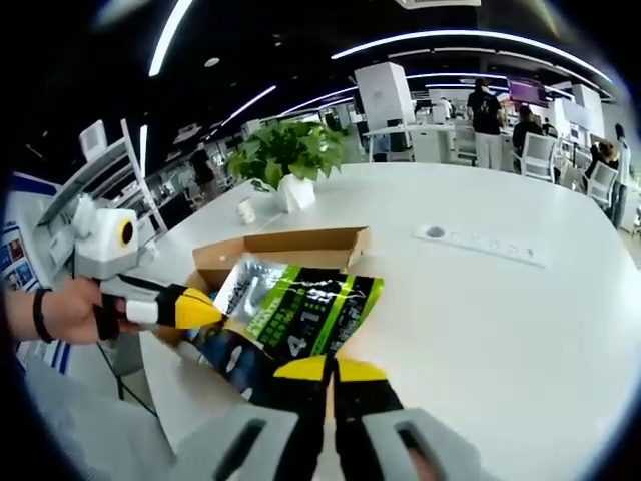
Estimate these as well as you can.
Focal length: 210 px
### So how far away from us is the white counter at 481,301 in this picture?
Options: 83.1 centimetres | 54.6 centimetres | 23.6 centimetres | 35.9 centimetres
23.6 centimetres

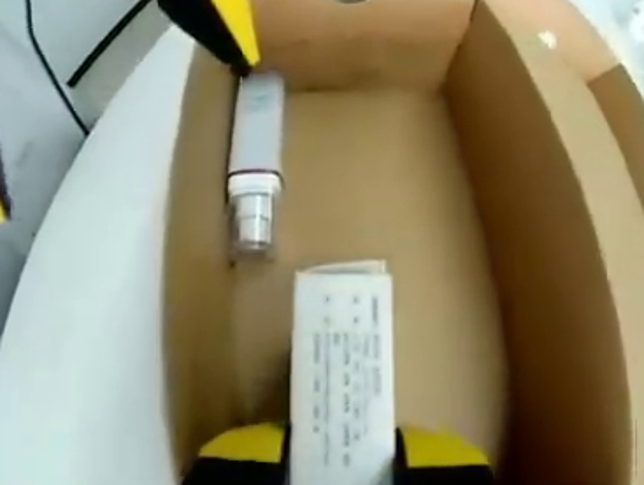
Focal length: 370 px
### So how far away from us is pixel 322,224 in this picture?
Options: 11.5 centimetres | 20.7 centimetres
20.7 centimetres

